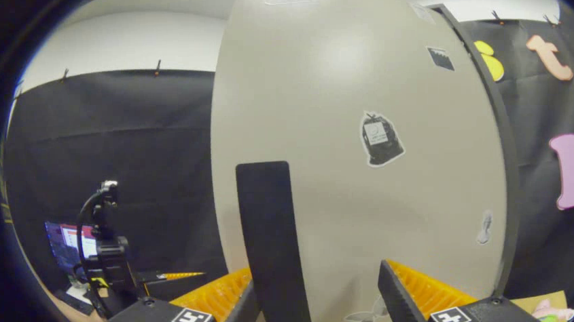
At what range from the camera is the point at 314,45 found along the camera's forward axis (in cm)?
16.4

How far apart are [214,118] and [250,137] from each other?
0.032 m

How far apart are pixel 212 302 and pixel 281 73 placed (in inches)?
6.90

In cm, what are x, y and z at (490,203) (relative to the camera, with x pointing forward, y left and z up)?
(16.1, -22.8, -4.9)

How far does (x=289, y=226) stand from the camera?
0.115 meters

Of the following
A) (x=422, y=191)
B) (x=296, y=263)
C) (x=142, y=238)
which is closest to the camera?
(x=296, y=263)

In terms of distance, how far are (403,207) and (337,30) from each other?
193mm

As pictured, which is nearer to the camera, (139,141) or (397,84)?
(397,84)

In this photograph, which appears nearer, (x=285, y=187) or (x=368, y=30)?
(x=285, y=187)

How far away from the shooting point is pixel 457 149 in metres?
0.164

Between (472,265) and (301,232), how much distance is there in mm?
206

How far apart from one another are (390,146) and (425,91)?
8.4cm

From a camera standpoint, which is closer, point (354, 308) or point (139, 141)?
point (354, 308)

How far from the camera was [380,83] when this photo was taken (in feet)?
0.539

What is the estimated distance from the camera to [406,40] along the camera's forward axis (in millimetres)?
181

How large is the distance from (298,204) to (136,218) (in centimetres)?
99.9

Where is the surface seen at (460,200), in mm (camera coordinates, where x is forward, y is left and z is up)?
(155, -164, -40)

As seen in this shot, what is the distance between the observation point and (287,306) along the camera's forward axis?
105mm

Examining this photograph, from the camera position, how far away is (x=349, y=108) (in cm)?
15.6

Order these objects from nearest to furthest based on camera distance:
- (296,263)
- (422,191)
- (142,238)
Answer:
(296,263) < (422,191) < (142,238)

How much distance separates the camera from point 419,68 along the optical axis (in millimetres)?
175

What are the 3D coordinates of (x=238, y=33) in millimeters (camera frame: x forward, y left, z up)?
(161, 48, 130)

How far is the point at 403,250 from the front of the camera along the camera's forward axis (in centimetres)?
14.2
